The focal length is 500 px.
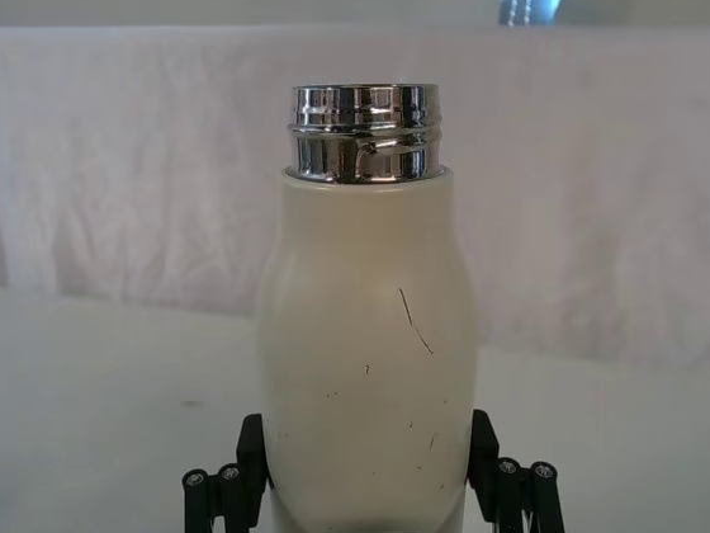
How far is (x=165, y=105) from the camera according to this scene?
0.574 m

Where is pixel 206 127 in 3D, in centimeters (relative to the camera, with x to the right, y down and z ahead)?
(-17.3, -16.1, 57.2)

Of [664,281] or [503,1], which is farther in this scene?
[503,1]

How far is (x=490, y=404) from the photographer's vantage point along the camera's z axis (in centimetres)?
42.7

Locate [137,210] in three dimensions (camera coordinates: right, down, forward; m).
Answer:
(-0.276, -0.072, 0.623)

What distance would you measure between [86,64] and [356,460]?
0.621 m

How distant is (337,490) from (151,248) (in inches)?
22.37

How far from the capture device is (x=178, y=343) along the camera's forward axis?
495 mm

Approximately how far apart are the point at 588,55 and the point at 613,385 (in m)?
0.312

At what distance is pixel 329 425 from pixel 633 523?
0.937 feet

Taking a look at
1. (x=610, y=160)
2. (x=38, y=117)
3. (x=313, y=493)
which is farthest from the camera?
(x=38, y=117)

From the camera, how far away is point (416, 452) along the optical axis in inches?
5.25

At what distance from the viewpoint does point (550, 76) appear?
1.607 ft

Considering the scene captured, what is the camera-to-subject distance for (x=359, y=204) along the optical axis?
116mm

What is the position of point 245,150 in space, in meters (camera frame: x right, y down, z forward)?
(-0.126, -0.134, 0.571)

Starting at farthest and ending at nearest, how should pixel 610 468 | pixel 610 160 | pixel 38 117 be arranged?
pixel 38 117, pixel 610 160, pixel 610 468

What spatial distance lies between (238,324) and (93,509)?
0.260 meters

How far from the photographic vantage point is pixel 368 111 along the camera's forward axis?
114mm

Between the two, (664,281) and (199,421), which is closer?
(199,421)

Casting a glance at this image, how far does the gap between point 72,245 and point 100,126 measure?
0.557 feet

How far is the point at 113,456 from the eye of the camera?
0.341 m

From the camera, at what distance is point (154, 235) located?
0.629 m
